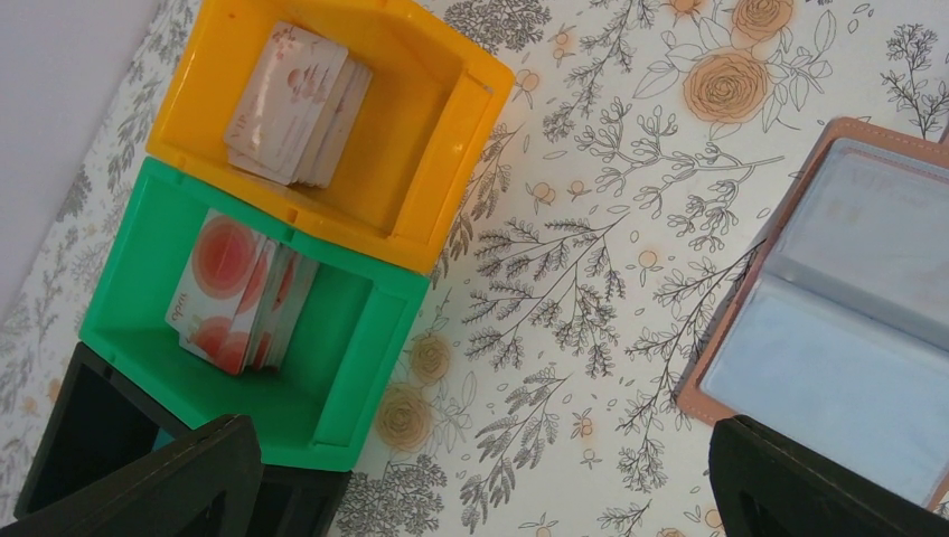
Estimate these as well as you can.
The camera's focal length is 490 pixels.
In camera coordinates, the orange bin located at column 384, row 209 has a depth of 31 cm.
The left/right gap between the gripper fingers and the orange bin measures 6 cm left.
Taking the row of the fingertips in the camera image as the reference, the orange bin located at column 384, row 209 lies above it.
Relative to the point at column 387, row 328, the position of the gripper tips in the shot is lower.
